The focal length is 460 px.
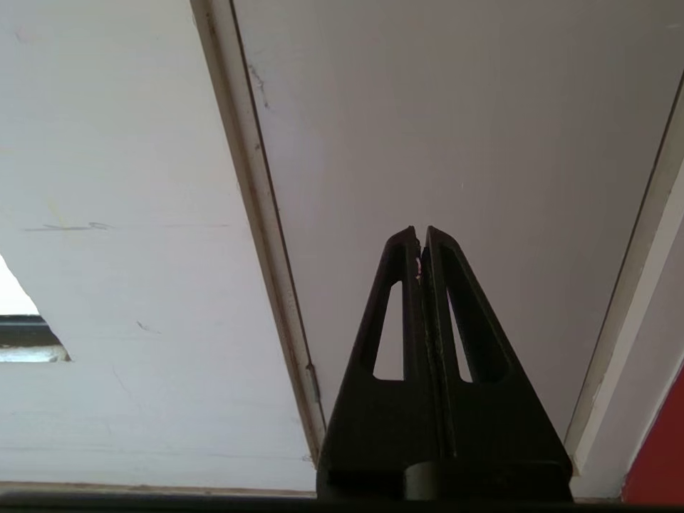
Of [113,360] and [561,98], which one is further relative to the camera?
[113,360]

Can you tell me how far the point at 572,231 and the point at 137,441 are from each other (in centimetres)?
98.1

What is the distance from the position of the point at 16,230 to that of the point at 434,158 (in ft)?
2.015

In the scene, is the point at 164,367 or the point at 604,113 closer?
the point at 604,113

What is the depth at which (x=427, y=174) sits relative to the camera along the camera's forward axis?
2.021 ft

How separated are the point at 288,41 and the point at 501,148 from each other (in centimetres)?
28.7

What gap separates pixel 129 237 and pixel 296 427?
50.0 centimetres

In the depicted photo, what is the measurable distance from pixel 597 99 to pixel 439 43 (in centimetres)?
20.0

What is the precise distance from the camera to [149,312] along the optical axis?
2.599 ft

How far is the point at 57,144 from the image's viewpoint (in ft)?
2.041

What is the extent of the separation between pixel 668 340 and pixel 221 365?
752mm

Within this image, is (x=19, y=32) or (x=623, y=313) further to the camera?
(x=623, y=313)

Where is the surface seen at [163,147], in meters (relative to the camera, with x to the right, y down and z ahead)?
(-0.224, -0.138, 0.606)

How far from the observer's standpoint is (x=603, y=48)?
0.498 m

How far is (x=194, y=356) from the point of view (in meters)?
0.850

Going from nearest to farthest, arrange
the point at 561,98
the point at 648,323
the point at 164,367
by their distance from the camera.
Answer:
1. the point at 561,98
2. the point at 648,323
3. the point at 164,367

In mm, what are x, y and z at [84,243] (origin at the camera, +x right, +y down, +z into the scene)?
(-380, -19, 717)

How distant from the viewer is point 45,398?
985 millimetres

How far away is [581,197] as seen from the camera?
606 mm

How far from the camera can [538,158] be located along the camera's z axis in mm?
581

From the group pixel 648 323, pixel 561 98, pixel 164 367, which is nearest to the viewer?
pixel 561 98

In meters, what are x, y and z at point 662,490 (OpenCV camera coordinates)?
(0.565, 0.414, 0.771)

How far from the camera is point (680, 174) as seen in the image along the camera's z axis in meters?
0.561
